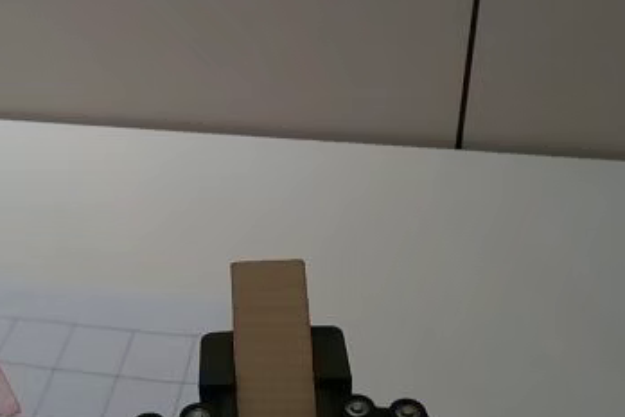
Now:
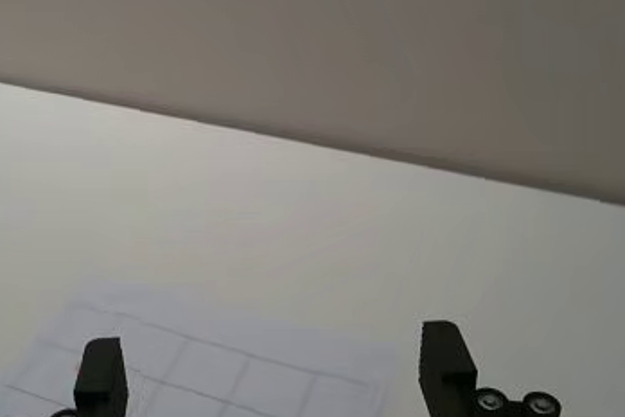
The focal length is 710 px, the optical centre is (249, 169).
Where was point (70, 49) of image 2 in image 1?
out of view
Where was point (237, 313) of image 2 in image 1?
[117, 295]
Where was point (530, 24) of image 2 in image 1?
[343, 1]
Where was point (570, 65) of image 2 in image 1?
[381, 34]
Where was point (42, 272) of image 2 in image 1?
out of view
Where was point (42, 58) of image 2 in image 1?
out of view
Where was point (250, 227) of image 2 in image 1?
[119, 215]
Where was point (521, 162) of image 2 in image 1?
[354, 123]
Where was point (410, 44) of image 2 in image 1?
[243, 28]
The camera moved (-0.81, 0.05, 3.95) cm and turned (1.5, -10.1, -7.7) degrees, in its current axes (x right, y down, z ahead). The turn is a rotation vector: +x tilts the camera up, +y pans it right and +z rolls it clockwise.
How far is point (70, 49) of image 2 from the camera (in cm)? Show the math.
Same point in image 1: out of view, so can't triangulate
Depth ≈ 59.3 cm
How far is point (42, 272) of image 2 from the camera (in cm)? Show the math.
Same point in image 1: out of view, so can't triangulate
Depth ≈ 45.5 cm
